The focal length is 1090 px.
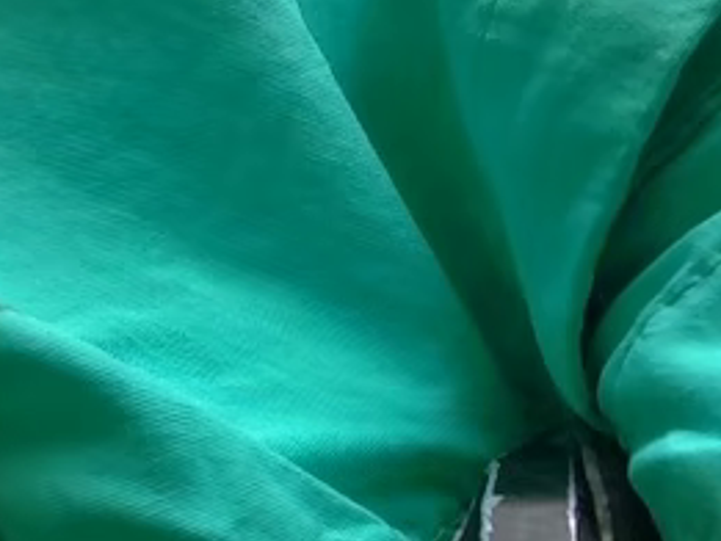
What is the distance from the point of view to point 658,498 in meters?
0.066

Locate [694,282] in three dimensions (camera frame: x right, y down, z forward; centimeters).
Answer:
(2.3, 0.1, 7.3)

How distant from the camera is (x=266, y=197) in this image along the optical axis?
10.5 centimetres

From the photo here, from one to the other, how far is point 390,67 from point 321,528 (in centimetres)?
4.8

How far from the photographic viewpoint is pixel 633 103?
0.082 metres

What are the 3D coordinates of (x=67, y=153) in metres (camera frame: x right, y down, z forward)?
(-0.027, -0.011, 0.108)

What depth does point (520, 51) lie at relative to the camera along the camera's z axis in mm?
90

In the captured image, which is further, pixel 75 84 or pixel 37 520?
pixel 75 84

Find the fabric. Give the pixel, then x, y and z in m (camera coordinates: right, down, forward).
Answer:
(512, 95), at (0.013, -0.015, 0.091)

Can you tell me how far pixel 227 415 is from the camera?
0.095 meters

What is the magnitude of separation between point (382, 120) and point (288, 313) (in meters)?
0.022

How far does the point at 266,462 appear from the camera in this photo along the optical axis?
0.086 meters

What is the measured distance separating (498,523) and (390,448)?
0.072ft

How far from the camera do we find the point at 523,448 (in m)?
0.081

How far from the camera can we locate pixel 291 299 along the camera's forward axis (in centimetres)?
10.3

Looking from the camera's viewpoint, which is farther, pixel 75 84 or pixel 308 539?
pixel 75 84
